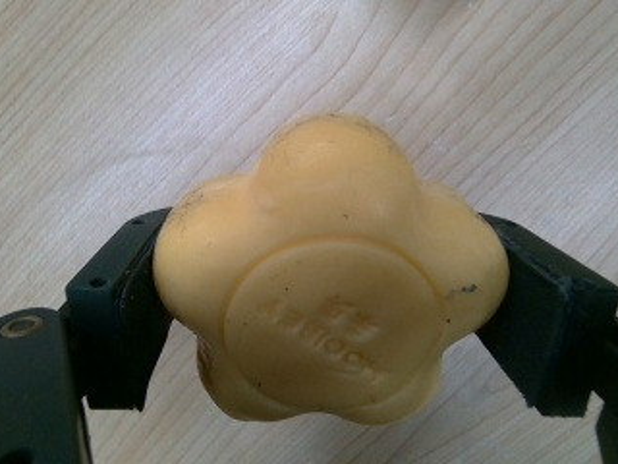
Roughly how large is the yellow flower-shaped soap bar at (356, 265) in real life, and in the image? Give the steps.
Real size ≈ 5.3 cm
Opposite edges: (200, 367), (459, 199)
Size in pixels = √((459 - 200)² + (367 - 199)²) = 309 px
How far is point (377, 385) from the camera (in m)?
0.067
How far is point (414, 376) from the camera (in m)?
0.068
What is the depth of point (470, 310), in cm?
6.7
